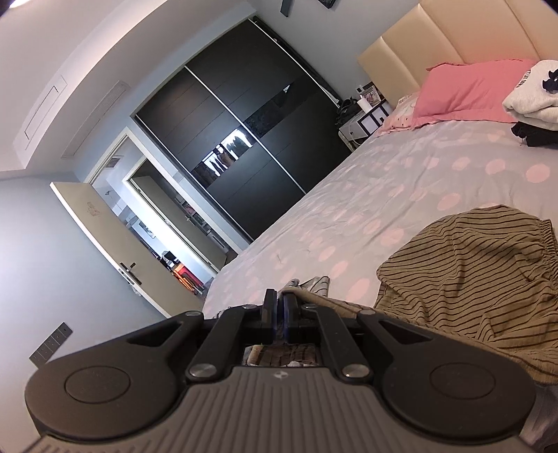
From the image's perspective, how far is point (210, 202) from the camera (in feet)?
8.676

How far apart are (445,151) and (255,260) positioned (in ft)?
3.590

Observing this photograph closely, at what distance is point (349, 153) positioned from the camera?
263.5 cm

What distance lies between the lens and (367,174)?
47.43 inches

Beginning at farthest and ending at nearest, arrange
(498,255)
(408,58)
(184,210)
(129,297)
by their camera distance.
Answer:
(184,210)
(129,297)
(408,58)
(498,255)

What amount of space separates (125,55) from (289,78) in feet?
5.636

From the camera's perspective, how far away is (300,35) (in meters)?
2.091

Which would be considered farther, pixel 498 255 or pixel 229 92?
pixel 229 92

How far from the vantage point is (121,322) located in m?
1.623

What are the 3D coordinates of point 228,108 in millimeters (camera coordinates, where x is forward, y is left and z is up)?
(2480, 547, 1308)

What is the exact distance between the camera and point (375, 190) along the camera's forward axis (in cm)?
101.0

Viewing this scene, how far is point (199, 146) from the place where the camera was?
2547 mm

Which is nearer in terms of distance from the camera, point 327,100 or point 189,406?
point 189,406

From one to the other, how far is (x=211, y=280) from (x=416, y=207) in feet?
11.872

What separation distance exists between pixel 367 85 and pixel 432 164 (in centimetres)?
161.8

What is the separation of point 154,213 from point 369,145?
127.31 inches

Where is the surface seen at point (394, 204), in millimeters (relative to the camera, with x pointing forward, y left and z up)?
(794, -374, 96)

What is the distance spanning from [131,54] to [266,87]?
145.4cm

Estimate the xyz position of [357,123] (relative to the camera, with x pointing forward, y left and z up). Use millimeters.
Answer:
(1907, -619, 886)

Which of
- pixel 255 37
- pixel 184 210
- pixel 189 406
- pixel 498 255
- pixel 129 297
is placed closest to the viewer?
pixel 189 406

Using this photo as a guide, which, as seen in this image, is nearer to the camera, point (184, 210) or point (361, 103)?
point (361, 103)

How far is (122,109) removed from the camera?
2235 millimetres

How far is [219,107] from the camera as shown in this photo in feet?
8.083
